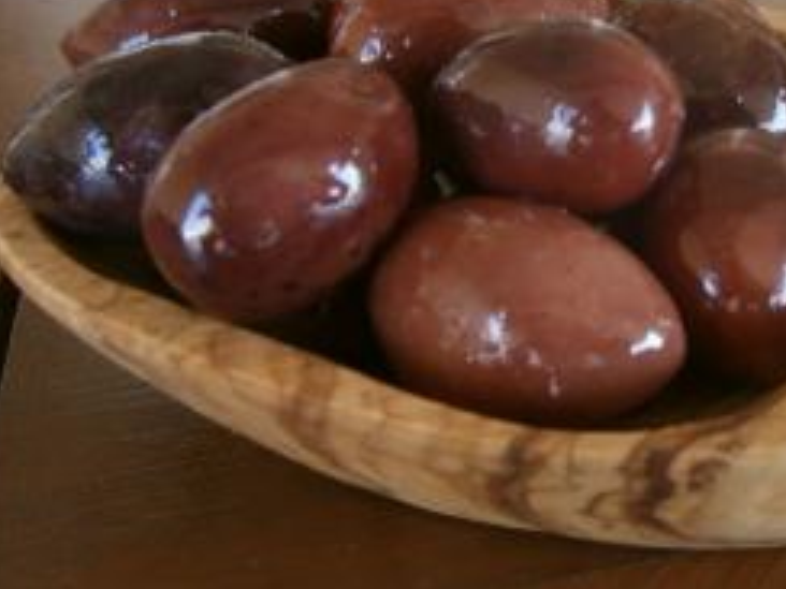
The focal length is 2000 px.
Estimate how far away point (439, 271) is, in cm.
20.3
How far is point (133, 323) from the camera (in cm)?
20.1
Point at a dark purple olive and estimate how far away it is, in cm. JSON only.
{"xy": [523, 313], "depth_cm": 20.1}
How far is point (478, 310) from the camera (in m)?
0.200
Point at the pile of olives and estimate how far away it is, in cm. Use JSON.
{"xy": [462, 165], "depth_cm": 21.4}
